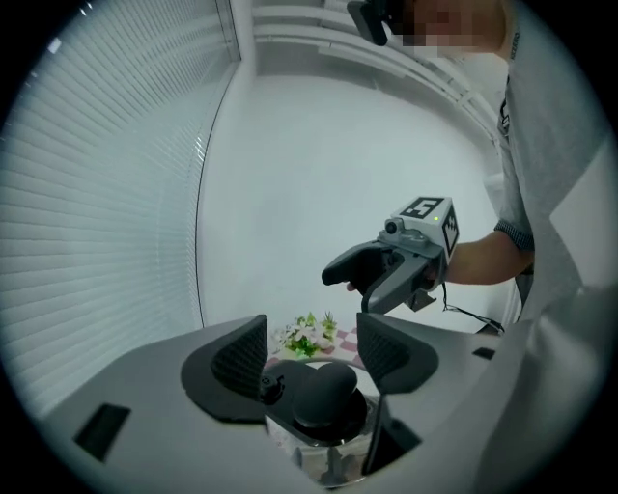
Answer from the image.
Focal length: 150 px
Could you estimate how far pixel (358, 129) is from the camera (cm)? Along the camera's viewing axis, pixel (358, 129) is 82.5 centimetres out.
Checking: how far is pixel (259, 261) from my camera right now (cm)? Relative to the camera, pixel (259, 261) sits at a depth of 77.0 centimetres.
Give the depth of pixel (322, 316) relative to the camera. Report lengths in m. Seen from the camera, pixel (322, 316) lies at a depth of 0.790 metres.
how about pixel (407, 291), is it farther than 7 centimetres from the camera yes
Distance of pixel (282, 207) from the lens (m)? Relative to the camera, pixel (282, 207) sits at a depth of 0.782 metres.
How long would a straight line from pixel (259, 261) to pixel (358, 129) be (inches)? The real-world distance between pixel (259, 261) and pixel (358, 129) is approximately 42.6 inches.
